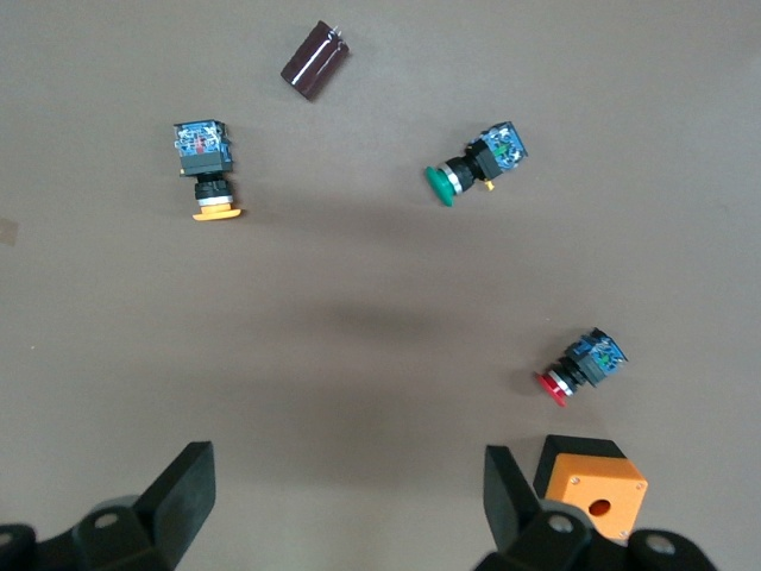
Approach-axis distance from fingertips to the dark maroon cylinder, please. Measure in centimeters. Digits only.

21.2

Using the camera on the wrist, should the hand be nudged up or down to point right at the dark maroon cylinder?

up

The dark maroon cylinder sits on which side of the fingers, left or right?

left

